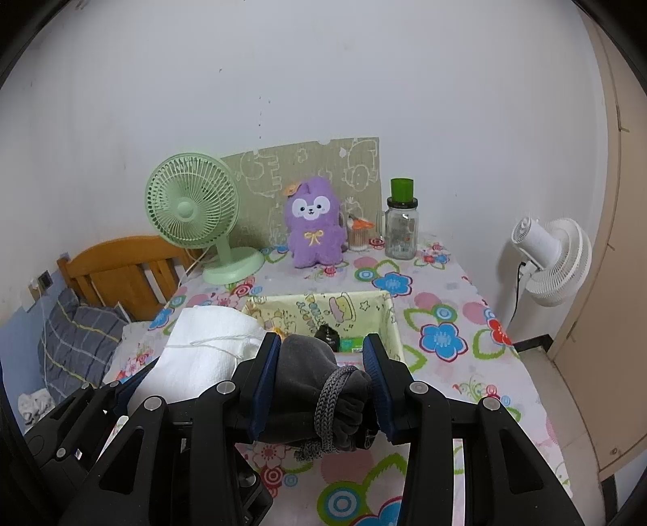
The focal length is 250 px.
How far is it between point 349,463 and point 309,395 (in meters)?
0.204

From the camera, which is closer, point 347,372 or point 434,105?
point 347,372

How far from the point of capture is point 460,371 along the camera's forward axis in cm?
29.3

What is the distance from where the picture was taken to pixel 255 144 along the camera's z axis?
22.08 inches

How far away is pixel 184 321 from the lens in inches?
5.21

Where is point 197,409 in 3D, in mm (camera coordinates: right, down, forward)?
(-38, 41, 62)

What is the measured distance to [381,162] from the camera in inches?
22.87

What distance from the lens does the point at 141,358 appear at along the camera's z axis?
0.366 m

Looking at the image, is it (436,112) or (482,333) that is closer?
(482,333)

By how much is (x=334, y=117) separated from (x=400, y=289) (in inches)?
17.25

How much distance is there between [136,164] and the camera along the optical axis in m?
0.562

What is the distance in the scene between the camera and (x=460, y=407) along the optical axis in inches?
2.65

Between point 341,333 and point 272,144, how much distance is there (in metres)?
0.495

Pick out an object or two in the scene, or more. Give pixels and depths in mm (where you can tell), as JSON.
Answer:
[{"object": "flowered table", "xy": [445, 336], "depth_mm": 352}, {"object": "white fan", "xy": [554, 259]}, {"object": "dark grey fleece pouch", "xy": [311, 389], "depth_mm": 93}, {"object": "yellow-green fabric basket", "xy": [320, 310], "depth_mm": 332}]

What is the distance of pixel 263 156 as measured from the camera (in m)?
0.579

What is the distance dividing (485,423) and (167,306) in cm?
61.8

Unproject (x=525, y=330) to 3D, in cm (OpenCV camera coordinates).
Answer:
(102.9, 26.7, 92.2)
